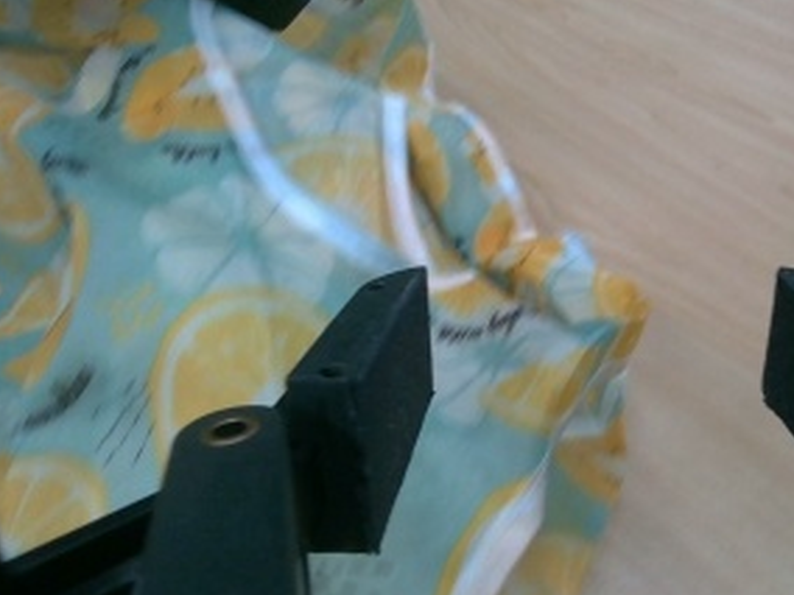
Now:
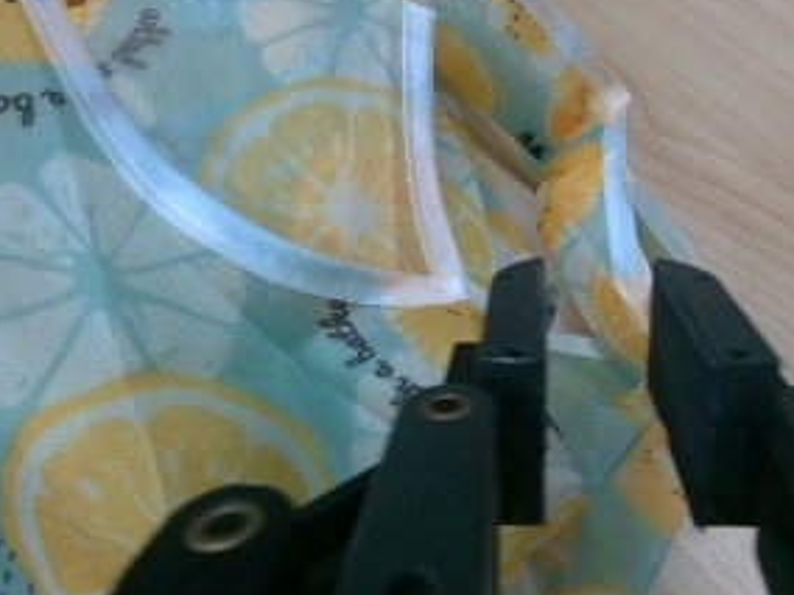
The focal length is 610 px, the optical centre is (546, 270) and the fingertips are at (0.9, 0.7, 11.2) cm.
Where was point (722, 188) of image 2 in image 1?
[613, 260]
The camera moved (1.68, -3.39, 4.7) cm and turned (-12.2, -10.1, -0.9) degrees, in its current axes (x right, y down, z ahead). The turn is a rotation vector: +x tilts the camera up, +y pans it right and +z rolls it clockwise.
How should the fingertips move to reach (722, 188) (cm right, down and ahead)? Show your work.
Same point in image 1: (613, 260)
Lens distortion: small
Without the rotation = (613, 260) rotated by (12.2, 10.1, 0.9) degrees = (730, 126)
Parallax in y = 126 - 188 = -62 px
Pixels from centre = 126 - 270 = -144 px
Depth = (focal length * move down - pixels from centre * move ahead) / parallax = (610 * (-3.39) - (-144) * 4.7) / (-62) = (-2067.9 - (-676.8)) / (-62) = -1391.1 / (-62) = 22.4 cm
Right of the camera = (x - centre x) * depth / focal length = (722 - 546) * 22.4 / 610 = 6.5 cm
Down from the camera = (y - centre y) * depth / focal length = (188 - 270) * 22.4 / 610 = -3.0 cm
Offset = (right, down, depth) - fingertips = (6.5, -3.0, 22.4) - (0.9, 0.7, 11.2) = (5.6, -3.7, 11.2) cm
Between the fingers? no
